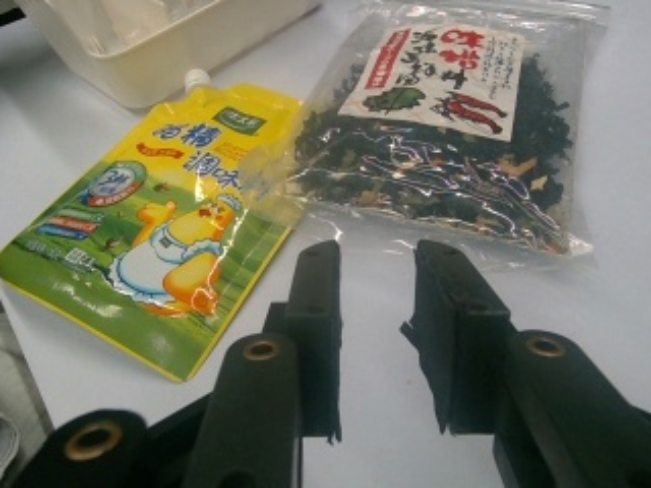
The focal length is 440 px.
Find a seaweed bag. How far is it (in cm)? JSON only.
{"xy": [432, 145], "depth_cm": 24.0}
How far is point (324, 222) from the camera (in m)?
0.252
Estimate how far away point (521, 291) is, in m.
0.213
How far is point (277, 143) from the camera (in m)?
0.283
